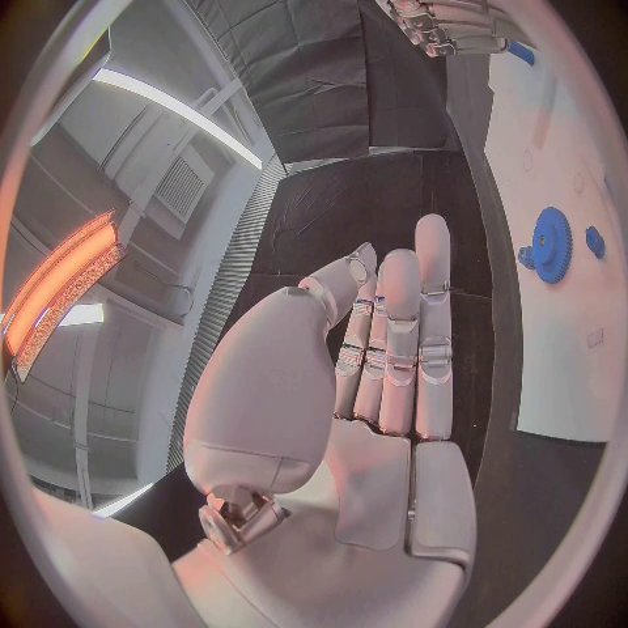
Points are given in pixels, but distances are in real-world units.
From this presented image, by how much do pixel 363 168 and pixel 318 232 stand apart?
0.564 metres

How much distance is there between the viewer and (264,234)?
4.890ft

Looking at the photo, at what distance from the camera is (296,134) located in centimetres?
103.2

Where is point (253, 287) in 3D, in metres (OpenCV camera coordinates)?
(-0.509, -0.179, 1.361)

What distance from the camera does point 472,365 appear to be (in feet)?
2.022

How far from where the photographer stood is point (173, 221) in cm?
155.8

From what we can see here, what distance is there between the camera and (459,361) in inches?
25.48

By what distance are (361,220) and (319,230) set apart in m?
0.300

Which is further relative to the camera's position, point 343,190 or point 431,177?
point 343,190

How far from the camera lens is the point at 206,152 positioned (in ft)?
5.217

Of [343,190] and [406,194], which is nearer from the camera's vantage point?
[406,194]

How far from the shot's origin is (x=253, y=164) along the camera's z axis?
187.9 centimetres

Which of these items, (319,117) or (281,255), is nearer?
(319,117)

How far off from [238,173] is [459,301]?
254.3 centimetres

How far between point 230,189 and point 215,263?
0.817 m

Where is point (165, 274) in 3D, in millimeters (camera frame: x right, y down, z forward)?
(-1695, -369, 1547)

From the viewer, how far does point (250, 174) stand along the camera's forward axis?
77.06 inches
